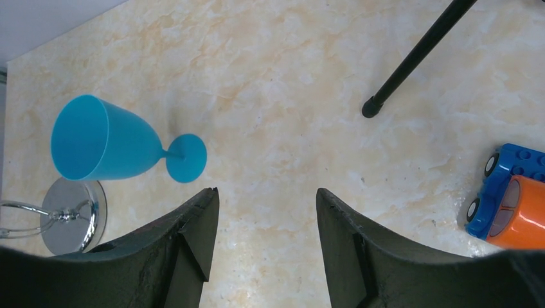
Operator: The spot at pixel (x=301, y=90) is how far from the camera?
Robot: 36.6 cm.
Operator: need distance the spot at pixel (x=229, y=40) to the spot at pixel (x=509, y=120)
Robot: 36.4 cm.
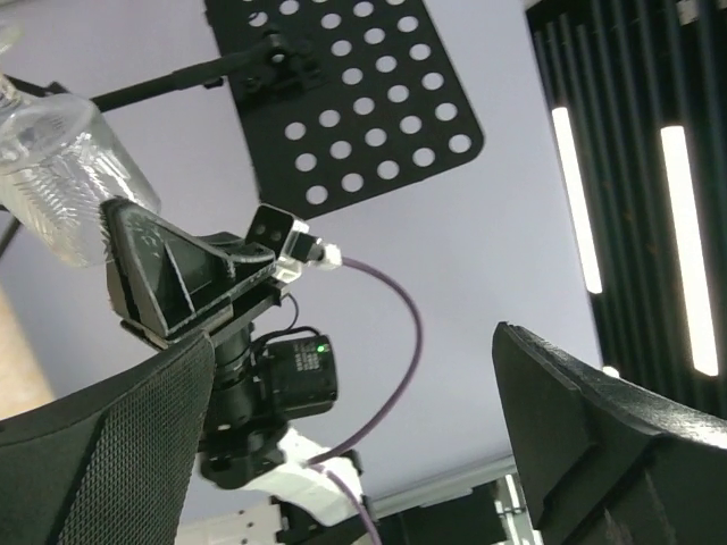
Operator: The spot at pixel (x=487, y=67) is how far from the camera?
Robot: 81.5 cm.
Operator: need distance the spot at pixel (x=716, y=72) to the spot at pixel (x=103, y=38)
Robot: 204.8 cm.
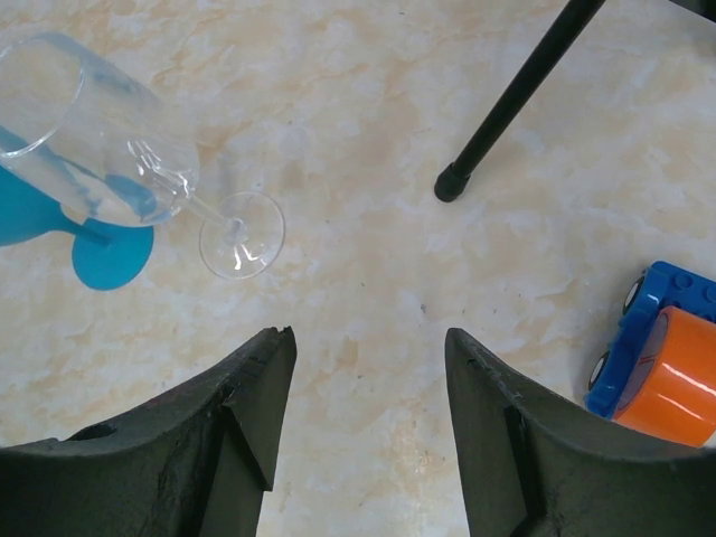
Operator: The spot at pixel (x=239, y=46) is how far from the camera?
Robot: 41.4 cm.
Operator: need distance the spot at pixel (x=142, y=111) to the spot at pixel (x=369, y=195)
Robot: 16.4 cm.
